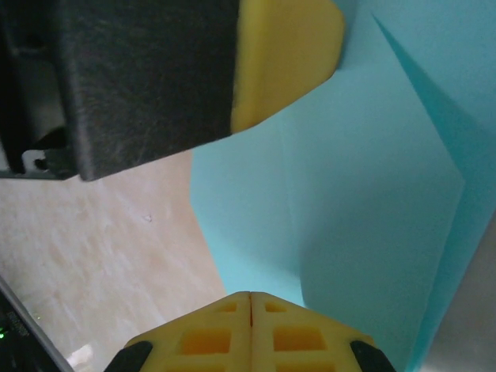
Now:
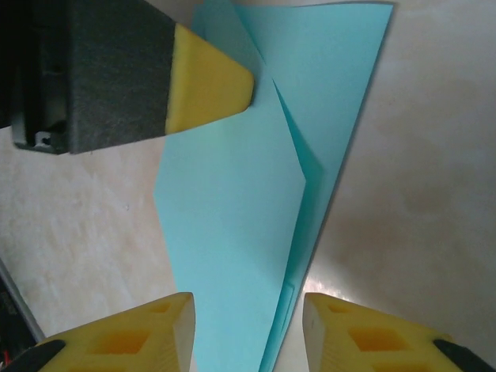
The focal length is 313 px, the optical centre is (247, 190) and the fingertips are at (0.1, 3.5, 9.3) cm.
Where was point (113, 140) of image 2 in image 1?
[149, 152]
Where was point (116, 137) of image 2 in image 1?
[153, 147]
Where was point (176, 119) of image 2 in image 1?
[248, 106]
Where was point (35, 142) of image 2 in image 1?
[24, 166]
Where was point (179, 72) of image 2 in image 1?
[254, 20]
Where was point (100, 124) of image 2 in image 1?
[124, 130]
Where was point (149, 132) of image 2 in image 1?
[205, 133]
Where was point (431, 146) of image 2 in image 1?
out of view
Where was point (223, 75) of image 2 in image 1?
[313, 14]
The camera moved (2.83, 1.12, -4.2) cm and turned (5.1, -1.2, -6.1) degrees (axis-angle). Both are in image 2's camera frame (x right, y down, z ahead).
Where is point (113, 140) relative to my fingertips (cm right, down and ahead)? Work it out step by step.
Match in image 1: (149, 152)
Lens distortion: small
Corrected for the turn = (149, 152) rotated by (-5.1, 1.2, 6.1) degrees = (160, 170)
Shift in x = 160 - 113 = 47 px
Pixels from centre = 160 - 247 = -87 px
Depth = (focal length * move right - pixels from centre * move ahead) / shift = (313 * 2.83 - (-87) * (-4.2)) / 47 = (885.79 - 365.4) / 47 = 520.39 / 47 = 11.1 cm
Right of the camera = (x - centre x) * depth / focal length = (113 - 247) * 11.1 / 313 = -4.8 cm
Down from the camera = (y - centre y) * depth / focal length = (140 - 190) * 11.1 / 313 = -1.8 cm
From the fingertips = (right, down, depth) - fingertips = (-4.8, -1.8, 11.1) - (0.1, 3.5, 9.3) = (-4.9, -5.3, 1.8) cm
Between the fingers? no
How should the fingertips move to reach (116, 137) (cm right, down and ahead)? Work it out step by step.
Match in image 1: (153, 147)
Lens distortion: small
Corrected for the turn = (153, 147) rotated by (-5.1, 1.2, 6.1) degrees = (164, 166)
Shift in x = 164 - 116 = 48 px
Pixels from centre = 164 - 247 = -83 px
Depth = (focal length * move right - pixels from centre * move ahead) / shift = (313 * 2.83 - (-83) * (-4.2)) / 48 = (885.79 - 348.6) / 48 = 537.19 / 48 = 11.2 cm
Right of the camera = (x - centre x) * depth / focal length = (116 - 247) * 11.2 / 313 = -4.7 cm
Down from the camera = (y - centre y) * depth / focal length = (137 - 190) * 11.2 / 313 = -1.9 cm
From the fingertips = (right, down, depth) - fingertips = (-4.7, -1.9, 11.2) - (0.1, 3.5, 9.3) = (-4.8, -5.4, 1.9) cm
Between the fingers? no
